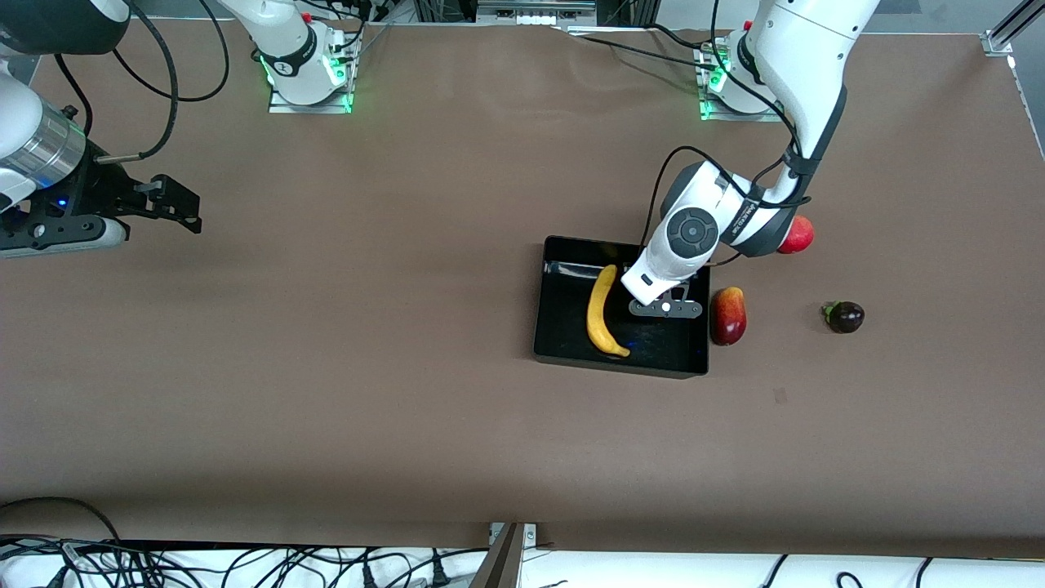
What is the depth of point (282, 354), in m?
1.070
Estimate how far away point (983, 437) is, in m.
1.016
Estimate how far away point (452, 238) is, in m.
1.154
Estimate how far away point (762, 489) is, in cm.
98.8
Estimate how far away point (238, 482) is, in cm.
99.2
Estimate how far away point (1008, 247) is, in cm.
114.6
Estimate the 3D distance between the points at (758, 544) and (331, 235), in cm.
103.7
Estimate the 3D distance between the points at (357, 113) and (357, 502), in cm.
86.2
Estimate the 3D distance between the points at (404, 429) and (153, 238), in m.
0.698
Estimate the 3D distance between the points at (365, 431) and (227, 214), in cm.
58.0
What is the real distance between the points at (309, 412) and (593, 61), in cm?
101.2
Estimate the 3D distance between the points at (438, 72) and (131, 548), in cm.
116.3
